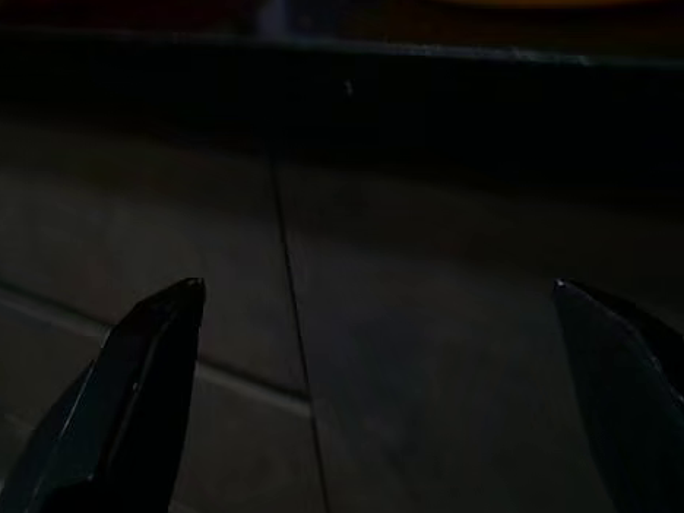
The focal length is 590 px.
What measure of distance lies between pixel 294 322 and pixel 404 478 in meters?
0.126

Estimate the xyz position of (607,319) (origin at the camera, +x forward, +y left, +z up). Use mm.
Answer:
(94, -41, -10)

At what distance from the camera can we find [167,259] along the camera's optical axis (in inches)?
15.32

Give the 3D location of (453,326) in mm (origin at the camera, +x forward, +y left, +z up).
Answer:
(307, -57, -35)

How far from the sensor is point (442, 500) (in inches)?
15.22

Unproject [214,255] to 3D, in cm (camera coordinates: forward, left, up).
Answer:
(36.5, 7.8, 0.2)

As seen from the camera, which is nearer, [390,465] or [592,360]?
[592,360]

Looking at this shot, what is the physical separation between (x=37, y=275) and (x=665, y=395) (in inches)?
19.76

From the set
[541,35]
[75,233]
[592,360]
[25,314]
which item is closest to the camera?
[592,360]

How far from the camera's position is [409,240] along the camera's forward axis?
0.950ft

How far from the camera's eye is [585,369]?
0.102 metres

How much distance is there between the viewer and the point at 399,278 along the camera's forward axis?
0.306 meters

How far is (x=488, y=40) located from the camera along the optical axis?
8.48 inches

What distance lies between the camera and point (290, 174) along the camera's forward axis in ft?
0.991

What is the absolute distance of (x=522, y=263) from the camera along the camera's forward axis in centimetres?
26.7

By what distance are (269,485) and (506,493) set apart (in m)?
0.203

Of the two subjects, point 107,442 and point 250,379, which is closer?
point 107,442

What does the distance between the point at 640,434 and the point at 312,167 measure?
226mm

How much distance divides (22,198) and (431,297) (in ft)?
1.039

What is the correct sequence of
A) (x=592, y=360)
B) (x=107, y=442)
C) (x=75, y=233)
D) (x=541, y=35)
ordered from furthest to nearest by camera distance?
1. (x=75, y=233)
2. (x=541, y=35)
3. (x=592, y=360)
4. (x=107, y=442)

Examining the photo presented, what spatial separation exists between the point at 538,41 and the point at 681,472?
0.172 metres

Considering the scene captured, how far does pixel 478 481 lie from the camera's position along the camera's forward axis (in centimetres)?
36.3

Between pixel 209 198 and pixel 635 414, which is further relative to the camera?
pixel 209 198
